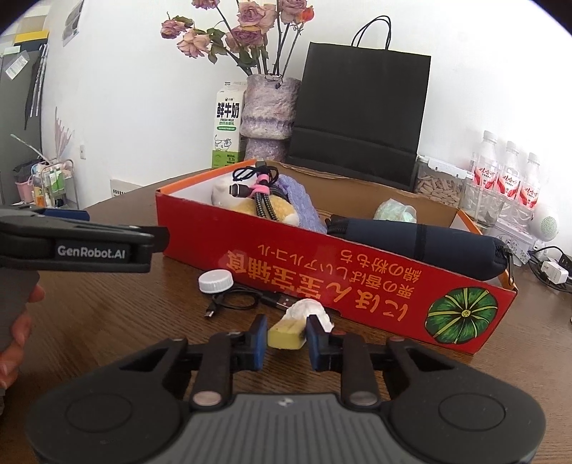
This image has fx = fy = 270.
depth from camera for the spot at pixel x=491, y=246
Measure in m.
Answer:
roughly 0.136 m
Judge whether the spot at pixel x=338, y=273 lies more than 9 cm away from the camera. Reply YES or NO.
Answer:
YES
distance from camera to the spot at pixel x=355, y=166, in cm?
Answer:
roughly 48.7 cm
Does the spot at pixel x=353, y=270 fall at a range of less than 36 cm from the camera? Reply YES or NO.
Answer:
YES
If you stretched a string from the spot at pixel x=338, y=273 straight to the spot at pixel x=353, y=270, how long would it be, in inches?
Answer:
roughly 0.5 in
